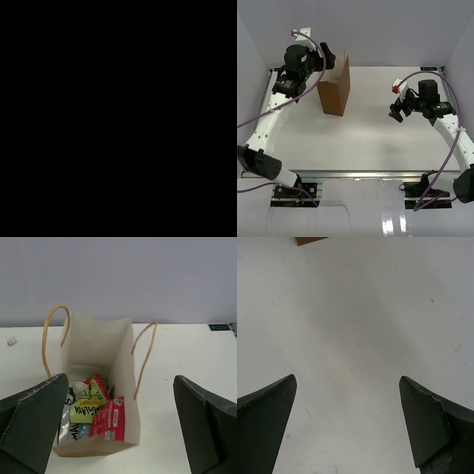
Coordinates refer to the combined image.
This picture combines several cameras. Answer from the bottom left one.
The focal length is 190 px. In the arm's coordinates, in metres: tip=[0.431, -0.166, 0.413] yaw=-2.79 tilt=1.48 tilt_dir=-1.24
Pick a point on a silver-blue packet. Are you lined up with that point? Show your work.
Silver-blue packet: pixel (73, 431)
Where the gripper would land if it went straight down: (77, 450)
Gap right in the picture ≈ -0.019 m
Gap up in the picture ≈ 0.025 m
Picture right, in the arm's axes = (cos(yaw), sin(yaw)) = (cos(-2.79), sin(-2.79)) = (-0.939, -0.344)
Picture up, in the arm's axes = (-sin(yaw), cos(yaw)) = (0.344, -0.939)
Move = gap right × picture right + gap up × picture up = -0.019 × (-0.939, -0.344) + 0.025 × (0.344, -0.939) = (0.026, -0.017) m
New position = tip + move = (0.431, -0.166) + (0.026, -0.017) = (0.457, -0.183) m
Distance to move = √(0.026² + (-0.017)²) = 0.031 m
Lined up (within 0.02 m)? 0.031 ≥ 0.02, so no
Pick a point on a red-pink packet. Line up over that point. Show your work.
Red-pink packet: pixel (108, 418)
Where the gripper would land if it went straight down: (77, 450)
Gap right in the picture ≈ 0.039 m
Gap up in the picture ≈ 0.037 m
Picture right, in the arm's axes = (cos(yaw), sin(yaw)) = (cos(-2.79), sin(-2.79)) = (-0.939, -0.344)
Picture up, in the arm's axes = (-sin(yaw), cos(yaw)) = (0.344, -0.939)
Move = gap right × picture right + gap up × picture up = 0.039 × (-0.939, -0.344) + 0.037 × (0.344, -0.939) = (-0.024, -0.048) m
New position = tip + move = (0.431, -0.166) + (-0.024, -0.048) = (0.407, -0.214) m
Distance to move = √((-0.024)² + (-0.048)²) = 0.054 m
Lined up to begin with (within 0.02 m)? 0.054 ≥ 0.02, so no
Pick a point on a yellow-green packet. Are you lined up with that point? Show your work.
Yellow-green packet: pixel (88, 408)
Where the gripper would land if it went straight down: (77, 450)
Gap right in the picture ≈ 0.003 m
Gap up in the picture ≈ 0.069 m
Picture right, in the arm's axes = (cos(yaw), sin(yaw)) = (cos(-2.79), sin(-2.79)) = (-0.939, -0.344)
Picture up, in the arm's axes = (-sin(yaw), cos(yaw)) = (0.344, -0.939)
Move = gap right × picture right + gap up × picture up = 0.003 × (-0.939, -0.344) + 0.069 × (0.344, -0.939) = (0.021, -0.066) m
New position = tip + move = (0.431, -0.166) + (0.021, -0.066) = (0.452, -0.232) m
Distance to move = √(0.021² + (-0.066)²) = 0.069 m
Lined up (within 0.02 m)? 0.069 ≥ 0.02, so no
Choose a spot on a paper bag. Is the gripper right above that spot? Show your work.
Paper bag: pixel (125, 360)
Where the gripper would land if it went straight down: (77, 450)
Gap right in the picture ≈ 0.049 m
Gap up in the picture ≈ 0.125 m
Picture right, in the arm's axes = (cos(yaw), sin(yaw)) = (cos(-2.79), sin(-2.79)) = (-0.939, -0.344)
Picture up, in the arm's axes = (-sin(yaw), cos(yaw)) = (0.344, -0.939)
Move = gap right × picture right + gap up × picture up = 0.049 × (-0.939, -0.344) + 0.125 × (0.344, -0.939) = (-0.003, -0.134) m
New position = tip + move = (0.431, -0.166) + (-0.003, -0.134) = (0.428, -0.300) m
Distance to move = √((-0.003)² + (-0.134)²) = 0.134 m
Lined up (within 0.02 m)? 0.134 ≥ 0.02, so no
